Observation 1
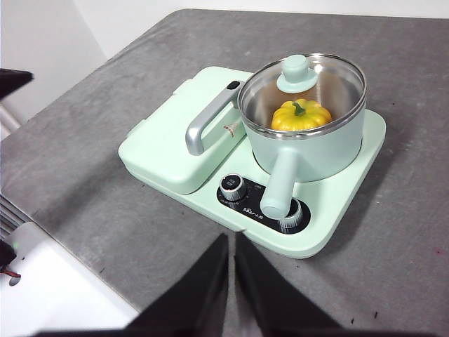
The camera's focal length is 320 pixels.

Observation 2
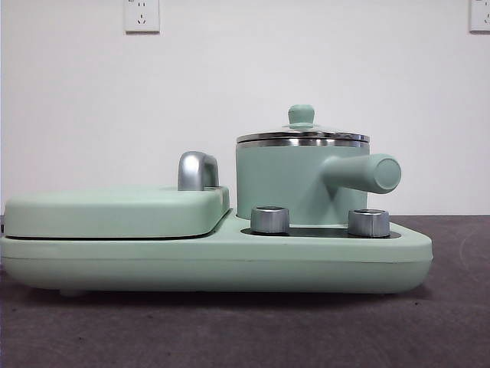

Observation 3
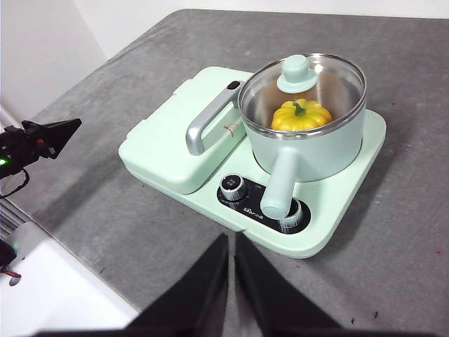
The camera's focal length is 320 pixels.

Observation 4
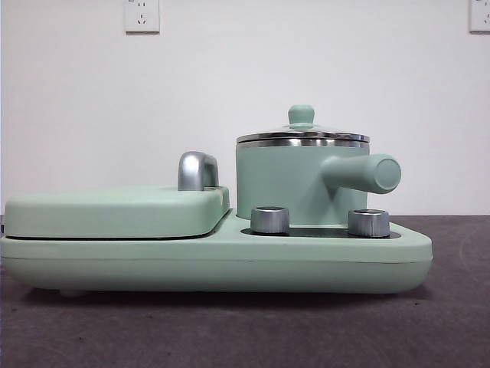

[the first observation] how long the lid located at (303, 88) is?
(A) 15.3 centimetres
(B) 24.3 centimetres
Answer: A
